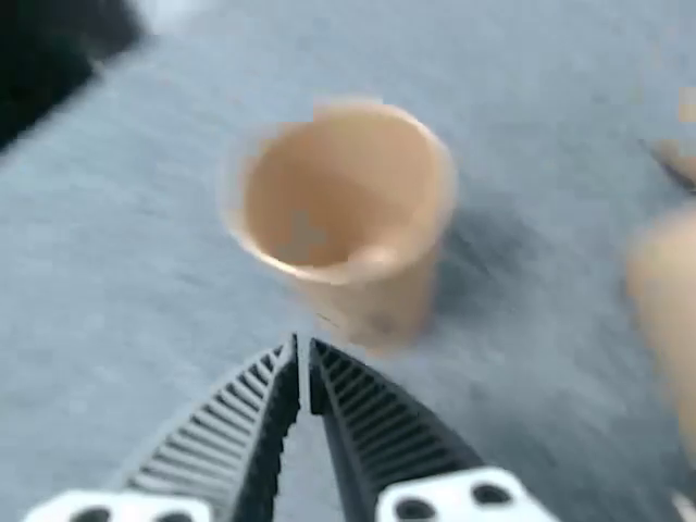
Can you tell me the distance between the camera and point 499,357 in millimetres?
189

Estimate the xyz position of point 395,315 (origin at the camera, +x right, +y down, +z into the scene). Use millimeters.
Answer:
(17, 18, 165)

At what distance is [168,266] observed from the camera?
0.778 feet

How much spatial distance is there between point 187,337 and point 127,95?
171 millimetres

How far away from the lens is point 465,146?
0.779 feet

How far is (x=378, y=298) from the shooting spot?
0.491ft

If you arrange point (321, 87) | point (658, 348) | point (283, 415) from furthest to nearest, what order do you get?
point (321, 87) → point (658, 348) → point (283, 415)

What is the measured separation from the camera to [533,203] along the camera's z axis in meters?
0.217

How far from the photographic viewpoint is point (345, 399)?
0.336 feet

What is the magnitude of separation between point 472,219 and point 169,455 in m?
0.168

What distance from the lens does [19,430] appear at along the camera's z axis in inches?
8.43

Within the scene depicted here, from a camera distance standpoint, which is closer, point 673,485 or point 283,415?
point 283,415

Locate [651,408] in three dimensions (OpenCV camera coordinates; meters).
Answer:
(0.107, 0.050, 0.172)

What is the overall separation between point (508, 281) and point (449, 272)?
0.024 m

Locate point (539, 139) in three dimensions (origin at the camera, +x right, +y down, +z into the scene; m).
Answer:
(0.091, -0.058, 0.231)

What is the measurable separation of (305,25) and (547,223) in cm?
18.7

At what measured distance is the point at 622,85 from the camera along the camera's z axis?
0.765 ft

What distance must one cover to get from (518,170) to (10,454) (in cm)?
25.6

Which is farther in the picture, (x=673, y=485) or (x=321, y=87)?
(x=321, y=87)

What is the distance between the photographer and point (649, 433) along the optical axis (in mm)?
168

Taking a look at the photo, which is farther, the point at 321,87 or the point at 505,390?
the point at 321,87

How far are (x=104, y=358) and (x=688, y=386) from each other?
222 mm

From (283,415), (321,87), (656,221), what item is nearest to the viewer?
(283,415)
